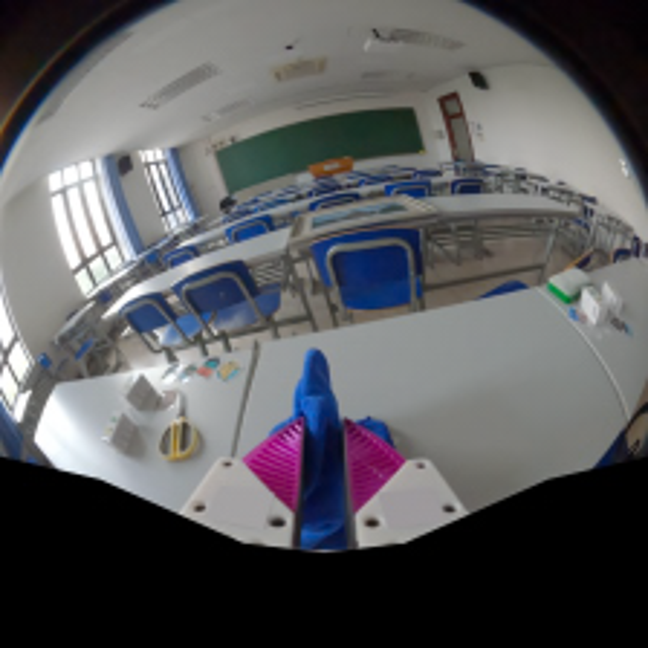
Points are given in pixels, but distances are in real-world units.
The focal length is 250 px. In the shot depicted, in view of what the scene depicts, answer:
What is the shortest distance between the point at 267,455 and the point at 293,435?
0.068 ft

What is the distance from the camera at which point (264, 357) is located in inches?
17.71

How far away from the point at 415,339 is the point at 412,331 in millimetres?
23

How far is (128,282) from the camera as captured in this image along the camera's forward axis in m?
2.842

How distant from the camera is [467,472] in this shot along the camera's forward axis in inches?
7.98

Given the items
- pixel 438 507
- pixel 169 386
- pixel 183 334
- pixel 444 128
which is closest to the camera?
pixel 438 507

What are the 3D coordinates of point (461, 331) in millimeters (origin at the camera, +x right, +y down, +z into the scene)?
(227, 13, 377)

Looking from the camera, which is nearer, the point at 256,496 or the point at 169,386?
the point at 256,496

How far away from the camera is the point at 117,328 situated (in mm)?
3040

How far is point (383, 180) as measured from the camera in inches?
87.73

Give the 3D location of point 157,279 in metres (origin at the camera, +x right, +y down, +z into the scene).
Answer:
(-1.044, -0.275, 1.318)

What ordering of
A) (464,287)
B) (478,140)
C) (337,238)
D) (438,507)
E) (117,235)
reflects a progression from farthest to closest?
(478,140) → (117,235) → (464,287) → (337,238) → (438,507)

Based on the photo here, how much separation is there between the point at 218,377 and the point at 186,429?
0.401 ft

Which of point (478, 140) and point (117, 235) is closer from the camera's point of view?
point (117, 235)

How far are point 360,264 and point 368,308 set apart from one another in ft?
0.662

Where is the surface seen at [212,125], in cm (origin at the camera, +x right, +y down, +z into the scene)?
(-275.5, -486.2, 426.9)

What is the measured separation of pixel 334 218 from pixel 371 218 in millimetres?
207

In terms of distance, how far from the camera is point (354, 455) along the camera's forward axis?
10.6 centimetres

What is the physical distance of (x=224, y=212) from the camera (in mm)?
5548

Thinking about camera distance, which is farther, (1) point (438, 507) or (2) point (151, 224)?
(2) point (151, 224)

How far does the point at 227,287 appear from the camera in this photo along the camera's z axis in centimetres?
99.9

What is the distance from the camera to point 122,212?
10.129 feet

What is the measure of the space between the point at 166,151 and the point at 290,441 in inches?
294.92
